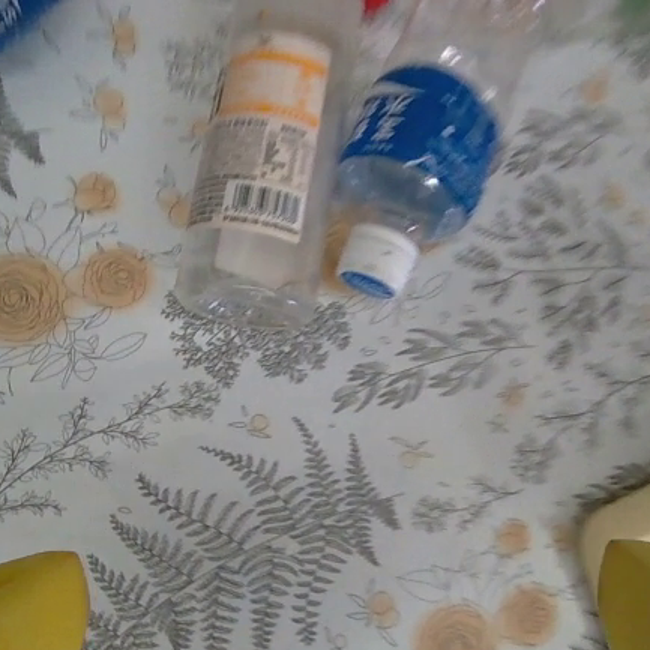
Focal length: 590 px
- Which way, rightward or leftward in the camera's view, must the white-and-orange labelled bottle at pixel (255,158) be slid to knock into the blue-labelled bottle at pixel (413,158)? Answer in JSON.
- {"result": "rightward"}
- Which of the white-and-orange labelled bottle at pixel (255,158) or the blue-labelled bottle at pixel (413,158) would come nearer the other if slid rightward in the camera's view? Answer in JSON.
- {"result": "the white-and-orange labelled bottle"}
